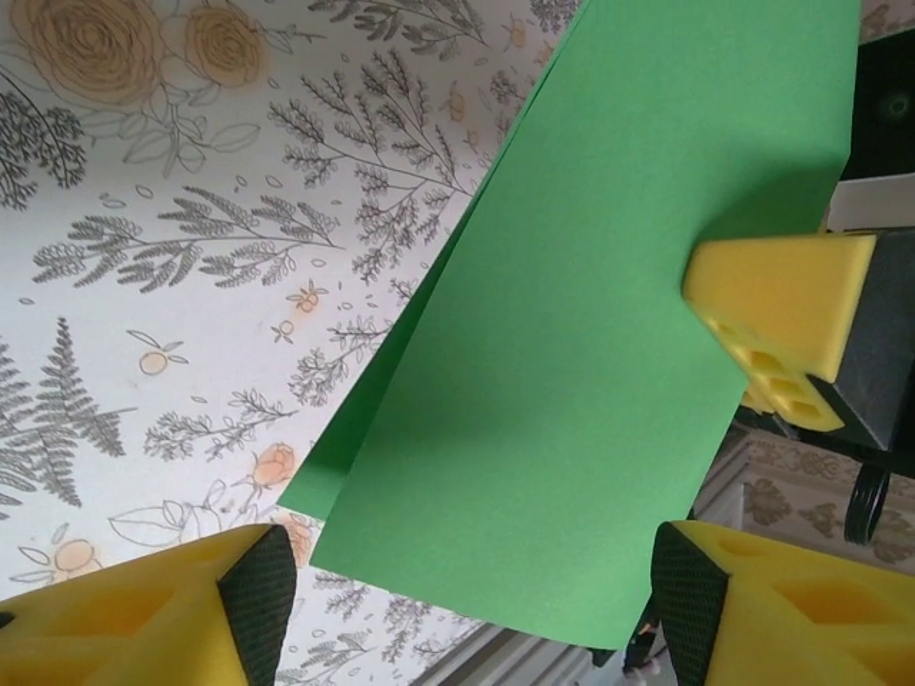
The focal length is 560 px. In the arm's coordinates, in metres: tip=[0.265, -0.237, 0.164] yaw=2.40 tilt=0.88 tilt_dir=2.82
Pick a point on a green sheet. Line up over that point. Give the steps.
Green sheet: at (558, 406)
Going straight down, the gripper lands at: (380, 508)
Gap right in the image ≈ 0.037 m
Gap up in the image ≈ 0.016 m
Image right, in the arm's axes = (cos(yaw), sin(yaw)) = (cos(2.40), sin(2.40)) = (-0.737, 0.675)
Image up, in the arm's axes = (-sin(yaw), cos(yaw)) = (-0.675, -0.737)
Move = gap right * image right + gap up * image up = 0.037 * (-0.737, 0.675) + 0.016 * (-0.675, -0.737) = (-0.038, 0.013) m
Goal = tip + move = (0.265, -0.237) + (-0.038, 0.013) = (0.227, -0.224) m
Length of the move = sqrt((-0.038)^2 + 0.013^2) = 0.040 m
Already lined up (within 0.02 m)? 0.040 >= 0.02, so no
